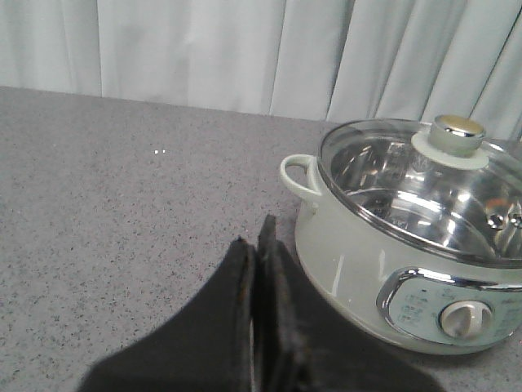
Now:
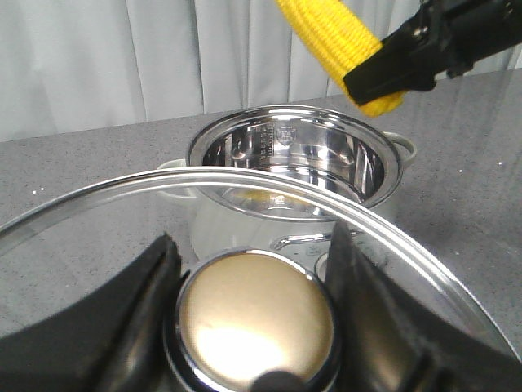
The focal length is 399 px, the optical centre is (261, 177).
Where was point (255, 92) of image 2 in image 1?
[385, 112]
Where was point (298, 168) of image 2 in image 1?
[429, 202]
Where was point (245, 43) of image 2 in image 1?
[391, 61]
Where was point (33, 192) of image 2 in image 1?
[156, 152]
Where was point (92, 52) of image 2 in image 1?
[242, 37]
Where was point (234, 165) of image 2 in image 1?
[363, 178]
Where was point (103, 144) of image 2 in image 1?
[225, 125]
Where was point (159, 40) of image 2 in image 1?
[307, 38]
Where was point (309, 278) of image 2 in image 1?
moved
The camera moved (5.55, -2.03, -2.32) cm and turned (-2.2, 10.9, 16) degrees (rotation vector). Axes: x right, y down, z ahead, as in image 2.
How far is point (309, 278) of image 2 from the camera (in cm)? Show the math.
Match in image 1: it moved, so can't triangulate
Depth by eye ≈ 10.5 cm
